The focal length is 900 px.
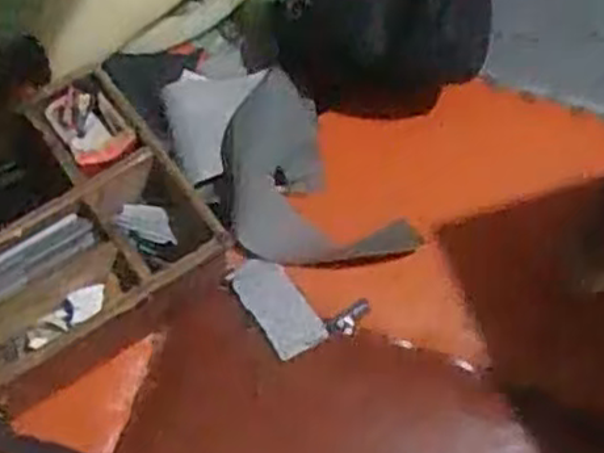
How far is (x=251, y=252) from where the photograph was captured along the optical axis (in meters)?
0.80

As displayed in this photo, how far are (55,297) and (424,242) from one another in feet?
1.04

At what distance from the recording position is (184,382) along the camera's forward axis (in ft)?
2.55

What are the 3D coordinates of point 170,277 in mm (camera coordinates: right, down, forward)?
(-106, 41, 717)

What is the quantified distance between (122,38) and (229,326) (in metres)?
0.32

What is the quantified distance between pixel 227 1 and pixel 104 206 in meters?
0.26

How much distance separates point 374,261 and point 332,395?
12.1 centimetres

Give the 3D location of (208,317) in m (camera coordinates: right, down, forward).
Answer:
(-0.080, 0.077, 0.766)

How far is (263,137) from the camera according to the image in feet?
2.71

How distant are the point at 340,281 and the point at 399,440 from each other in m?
0.14

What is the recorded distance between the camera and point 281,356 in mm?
773

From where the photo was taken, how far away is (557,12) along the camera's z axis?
1.08 metres

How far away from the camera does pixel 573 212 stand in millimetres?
733

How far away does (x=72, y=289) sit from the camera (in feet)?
2.35

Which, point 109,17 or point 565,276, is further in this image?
point 109,17

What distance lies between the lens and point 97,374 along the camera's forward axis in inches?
29.46

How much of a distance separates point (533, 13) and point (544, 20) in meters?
0.01

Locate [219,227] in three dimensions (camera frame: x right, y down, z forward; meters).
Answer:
(-0.068, 0.001, 0.739)

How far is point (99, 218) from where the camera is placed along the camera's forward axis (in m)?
0.73

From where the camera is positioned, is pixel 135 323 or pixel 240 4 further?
pixel 240 4

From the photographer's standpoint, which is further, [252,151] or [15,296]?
[252,151]
